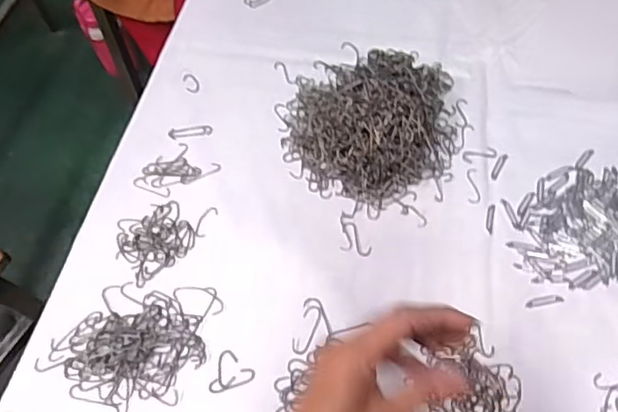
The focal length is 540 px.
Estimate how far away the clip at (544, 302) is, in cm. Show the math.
Edge pixels: (525, 305), (563, 297)
Physical size ~ 3.4 cm
Size in pixels = sqrt((563 - 525)**2 + (305 - 297)**2) = 39 px
Depth = focal length * physical size / size in pixels = 540 * 3.4 / 39 = 47.1 cm
